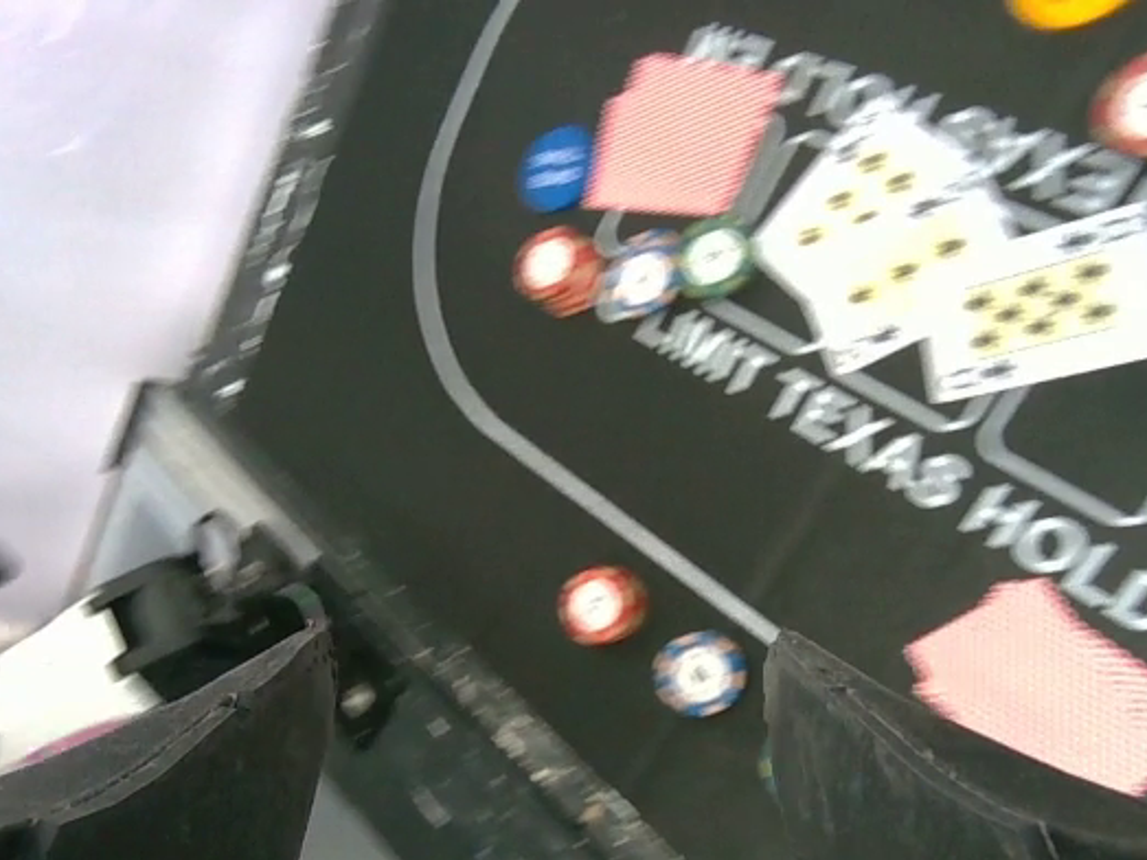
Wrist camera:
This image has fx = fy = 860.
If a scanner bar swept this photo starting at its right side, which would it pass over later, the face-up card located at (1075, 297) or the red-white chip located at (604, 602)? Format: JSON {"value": "the red-white chip"}
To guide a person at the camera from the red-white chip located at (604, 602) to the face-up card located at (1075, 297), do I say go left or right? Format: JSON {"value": "right"}
